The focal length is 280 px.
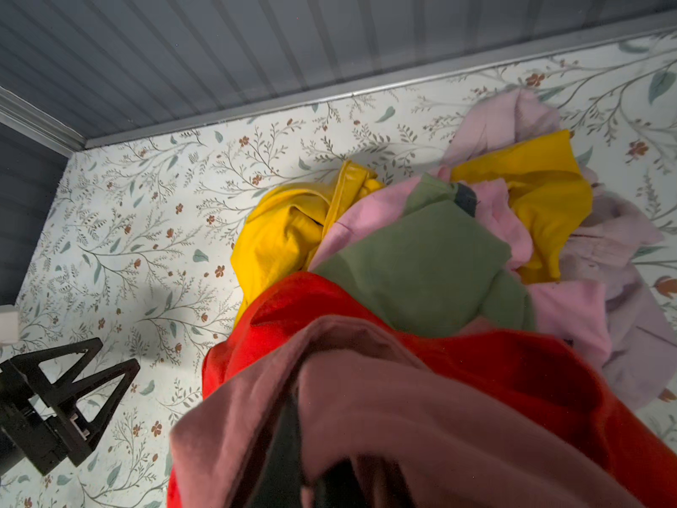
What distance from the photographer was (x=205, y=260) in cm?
38.9

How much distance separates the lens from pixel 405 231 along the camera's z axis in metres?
0.208

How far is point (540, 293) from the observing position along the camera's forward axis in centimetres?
21.1

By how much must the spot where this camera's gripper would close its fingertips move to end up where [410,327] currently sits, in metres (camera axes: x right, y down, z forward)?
(0.054, -0.006, 0.089)

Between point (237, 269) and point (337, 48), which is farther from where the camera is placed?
point (337, 48)

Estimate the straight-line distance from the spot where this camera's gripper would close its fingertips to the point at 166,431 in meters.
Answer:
0.352

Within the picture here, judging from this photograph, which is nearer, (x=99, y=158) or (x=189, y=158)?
(x=189, y=158)

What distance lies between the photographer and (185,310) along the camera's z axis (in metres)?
0.377

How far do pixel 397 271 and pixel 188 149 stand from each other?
0.437 metres

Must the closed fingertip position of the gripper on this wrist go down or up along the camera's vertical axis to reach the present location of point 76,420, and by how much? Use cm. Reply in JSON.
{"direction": "down", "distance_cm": 9.4}

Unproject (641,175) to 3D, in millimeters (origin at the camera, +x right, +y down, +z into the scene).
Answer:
(254, -63, 268)

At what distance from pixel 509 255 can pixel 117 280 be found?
531 mm

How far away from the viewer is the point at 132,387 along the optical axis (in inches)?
14.58

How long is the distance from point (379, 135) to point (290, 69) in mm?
175

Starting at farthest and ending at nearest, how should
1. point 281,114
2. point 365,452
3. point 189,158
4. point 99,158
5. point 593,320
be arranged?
point 99,158 → point 189,158 → point 281,114 → point 593,320 → point 365,452

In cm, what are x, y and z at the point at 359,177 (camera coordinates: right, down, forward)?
(1.8, -7.1, 28.0)

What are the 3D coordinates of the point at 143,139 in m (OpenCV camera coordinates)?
(-0.378, -0.208, 0.511)

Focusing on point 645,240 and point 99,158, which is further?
point 99,158

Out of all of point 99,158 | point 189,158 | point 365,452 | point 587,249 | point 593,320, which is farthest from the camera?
point 99,158

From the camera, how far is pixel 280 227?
0.242 m

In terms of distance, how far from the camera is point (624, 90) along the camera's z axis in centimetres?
28.9

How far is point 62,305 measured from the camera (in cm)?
46.1

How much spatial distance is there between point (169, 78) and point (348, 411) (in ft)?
1.816

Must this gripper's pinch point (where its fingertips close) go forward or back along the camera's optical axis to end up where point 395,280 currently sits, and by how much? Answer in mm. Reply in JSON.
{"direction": "forward", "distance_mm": 101}

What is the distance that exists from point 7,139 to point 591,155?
95.1 centimetres

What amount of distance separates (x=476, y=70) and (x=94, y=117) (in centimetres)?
70.5

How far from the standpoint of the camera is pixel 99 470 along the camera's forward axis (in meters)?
0.352
